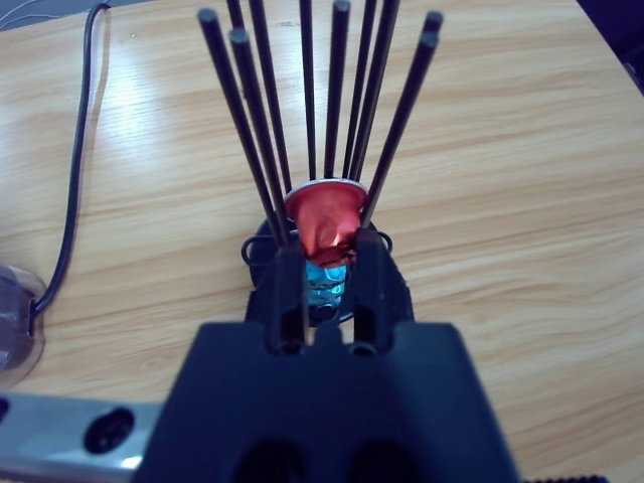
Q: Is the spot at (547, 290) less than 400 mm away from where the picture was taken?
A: yes
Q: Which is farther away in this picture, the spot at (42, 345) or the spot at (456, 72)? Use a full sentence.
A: Given the spot at (42, 345) and the spot at (456, 72), the farther one from the lens is the spot at (456, 72).
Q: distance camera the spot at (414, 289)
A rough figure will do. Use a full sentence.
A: In this image, the depth of the spot at (414, 289) is roughly 243 mm.
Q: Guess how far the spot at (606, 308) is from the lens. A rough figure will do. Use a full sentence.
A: Measured from the camera, the spot at (606, 308) is 243 mm away.
